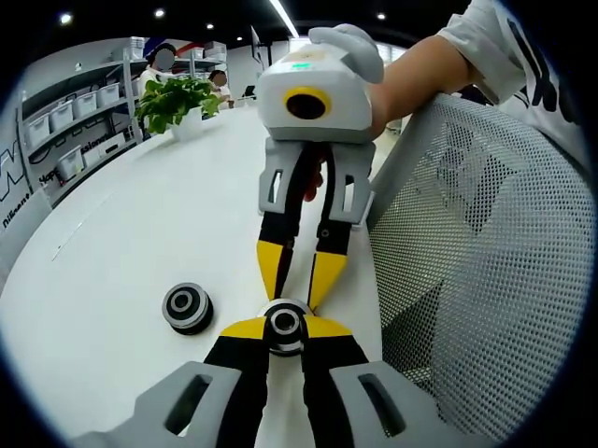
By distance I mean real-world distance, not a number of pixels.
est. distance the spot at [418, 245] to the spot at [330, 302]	0.10 meters.
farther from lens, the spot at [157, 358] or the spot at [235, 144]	The spot at [235, 144].
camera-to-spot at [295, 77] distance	0.08 meters.
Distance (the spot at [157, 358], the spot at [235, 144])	0.52 meters.
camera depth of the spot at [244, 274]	0.17 meters.
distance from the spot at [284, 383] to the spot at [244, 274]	0.10 meters.
